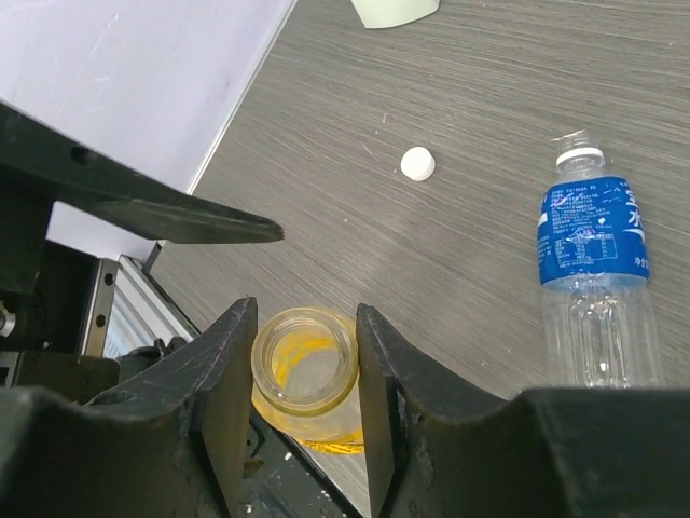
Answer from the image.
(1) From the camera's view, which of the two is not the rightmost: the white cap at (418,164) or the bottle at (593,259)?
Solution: the white cap
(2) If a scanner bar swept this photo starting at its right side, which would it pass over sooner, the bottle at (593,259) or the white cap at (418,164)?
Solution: the bottle
